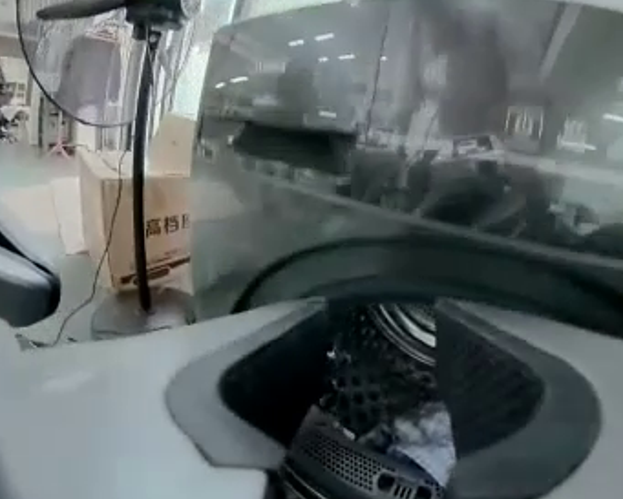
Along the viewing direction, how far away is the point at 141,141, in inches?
27.6 in

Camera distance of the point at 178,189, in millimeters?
1079 mm

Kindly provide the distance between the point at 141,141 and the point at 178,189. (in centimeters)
38.6 cm

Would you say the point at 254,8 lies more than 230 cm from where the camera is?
no

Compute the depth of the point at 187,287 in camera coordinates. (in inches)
46.9 in

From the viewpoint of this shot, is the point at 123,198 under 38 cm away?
no

